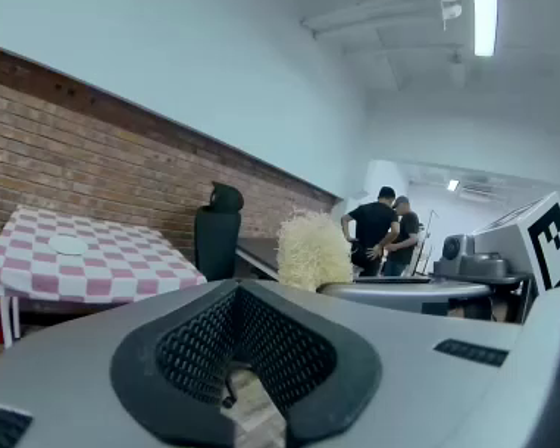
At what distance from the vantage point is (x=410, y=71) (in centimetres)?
226.6

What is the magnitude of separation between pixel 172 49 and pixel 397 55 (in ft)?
8.327

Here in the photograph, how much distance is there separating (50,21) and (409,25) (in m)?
2.766

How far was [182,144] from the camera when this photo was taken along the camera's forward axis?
4.105ft

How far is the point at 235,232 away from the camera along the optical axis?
5.008ft

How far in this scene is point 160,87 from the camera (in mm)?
892

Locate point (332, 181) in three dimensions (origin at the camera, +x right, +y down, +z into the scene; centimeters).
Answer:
(64.9, -49.7, 268.5)

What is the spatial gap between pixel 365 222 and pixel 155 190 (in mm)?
2143

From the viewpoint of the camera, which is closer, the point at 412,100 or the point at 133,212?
the point at 133,212

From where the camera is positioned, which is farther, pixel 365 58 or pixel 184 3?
pixel 365 58

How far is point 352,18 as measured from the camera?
144.6 centimetres

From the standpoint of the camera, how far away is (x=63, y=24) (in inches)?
16.34

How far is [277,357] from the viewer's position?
0.094 meters

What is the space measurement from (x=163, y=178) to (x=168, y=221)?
0.293m

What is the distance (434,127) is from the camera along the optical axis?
2.475 metres

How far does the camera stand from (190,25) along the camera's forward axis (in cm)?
86.0

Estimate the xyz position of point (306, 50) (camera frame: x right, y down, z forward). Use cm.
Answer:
(31.3, -156.4, 167.4)

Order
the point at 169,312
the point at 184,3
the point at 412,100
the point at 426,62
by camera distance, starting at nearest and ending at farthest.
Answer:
the point at 169,312
the point at 184,3
the point at 426,62
the point at 412,100

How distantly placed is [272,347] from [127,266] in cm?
88.0

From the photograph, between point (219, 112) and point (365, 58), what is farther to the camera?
point (365, 58)

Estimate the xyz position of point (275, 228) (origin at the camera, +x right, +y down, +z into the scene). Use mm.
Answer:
(-43, 47, 2301)

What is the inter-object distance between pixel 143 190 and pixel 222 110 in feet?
2.312

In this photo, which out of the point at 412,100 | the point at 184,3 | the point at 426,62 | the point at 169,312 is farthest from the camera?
the point at 412,100
